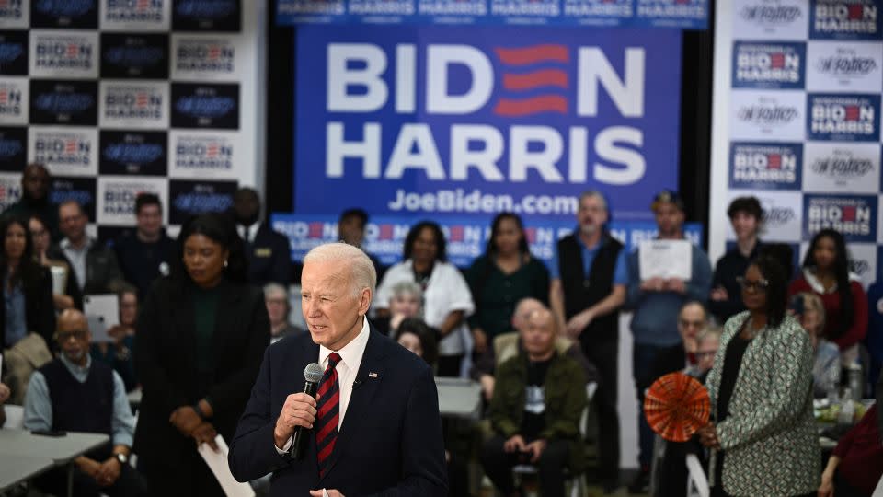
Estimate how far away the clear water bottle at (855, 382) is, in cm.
1153.1
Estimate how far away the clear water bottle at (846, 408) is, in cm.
1032.8
